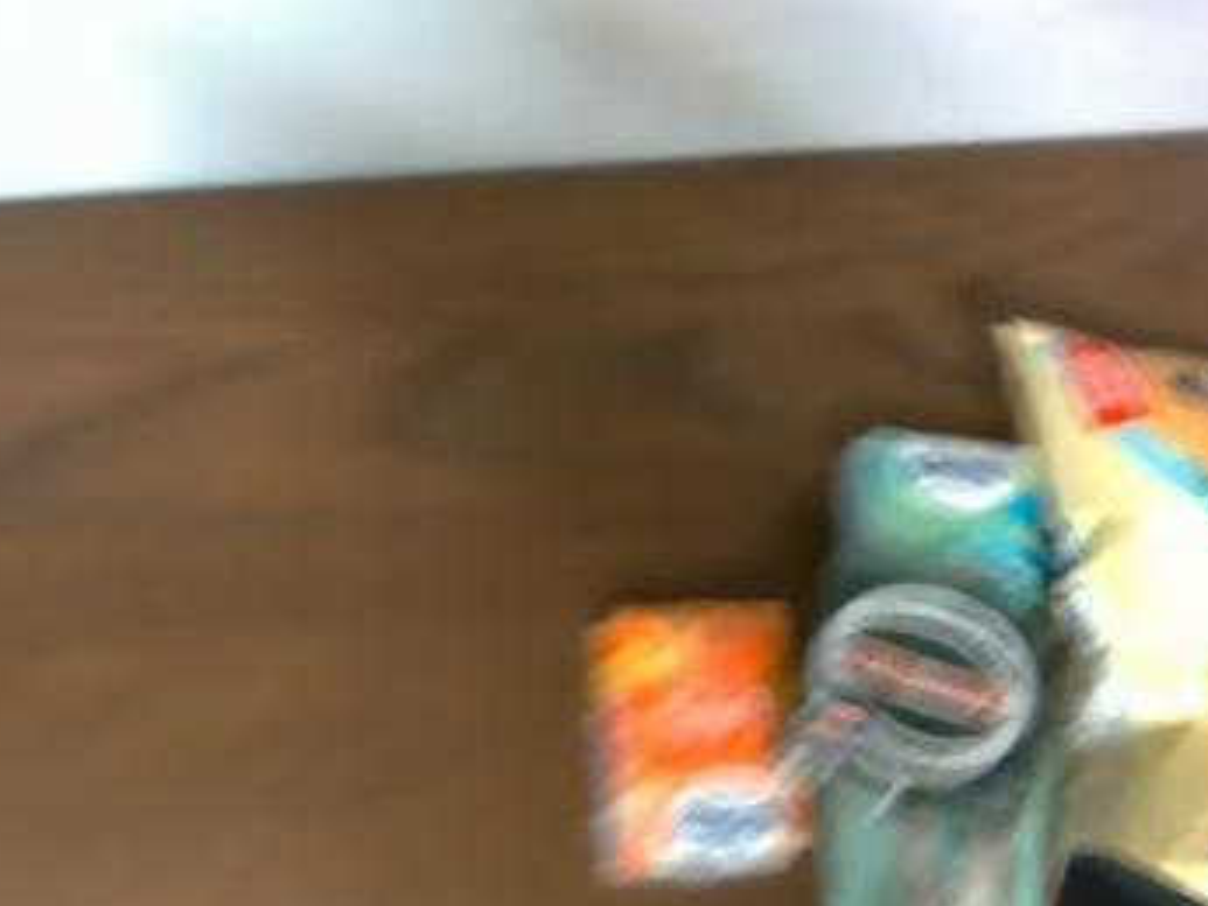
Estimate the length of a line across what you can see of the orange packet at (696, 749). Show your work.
True span: about 8.0 cm
Edge pixels: (690, 602), (702, 878)
Span in pixels = sqrt((702 - 690)^2 + (878 - 602)^2) = 276 px
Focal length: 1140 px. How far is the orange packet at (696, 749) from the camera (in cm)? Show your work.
Distance from the camera = focal length * true span / span in pixels = 1140 * 8.0 / 276 = 33.0 cm
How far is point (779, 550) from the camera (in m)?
0.373
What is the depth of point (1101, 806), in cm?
30.1
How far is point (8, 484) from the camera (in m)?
0.374
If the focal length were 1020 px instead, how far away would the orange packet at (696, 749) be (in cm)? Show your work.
Distance from the camera = focal length * true span / span in pixels = 1020 * 8.0 / 276 = 29.6 cm
